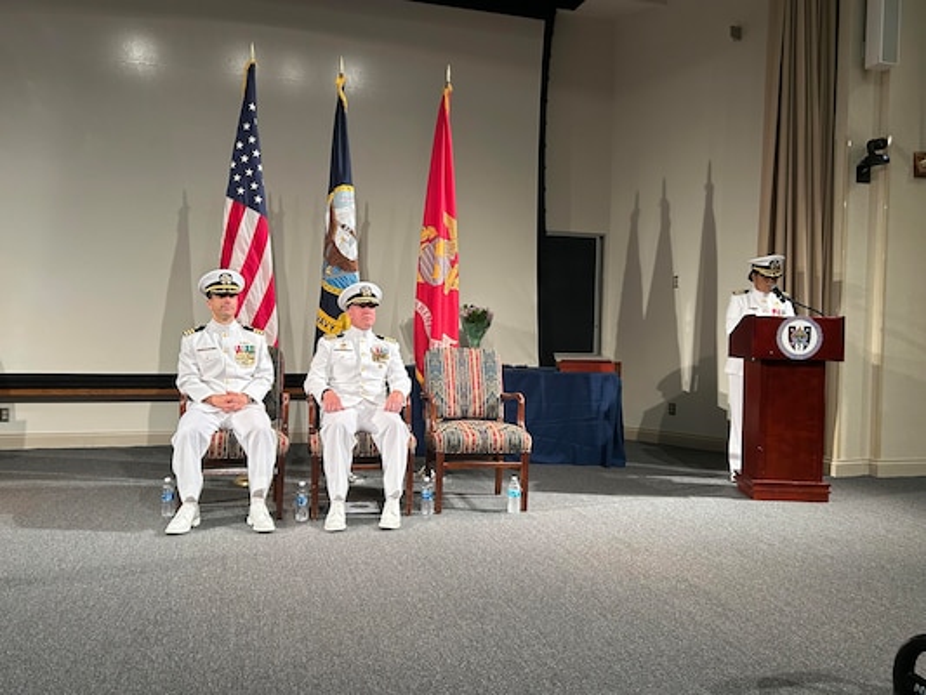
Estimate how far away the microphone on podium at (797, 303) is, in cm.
618.0
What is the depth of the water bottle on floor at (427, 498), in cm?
485.2
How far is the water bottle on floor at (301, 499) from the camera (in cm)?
467.2
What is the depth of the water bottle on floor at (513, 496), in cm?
495.3
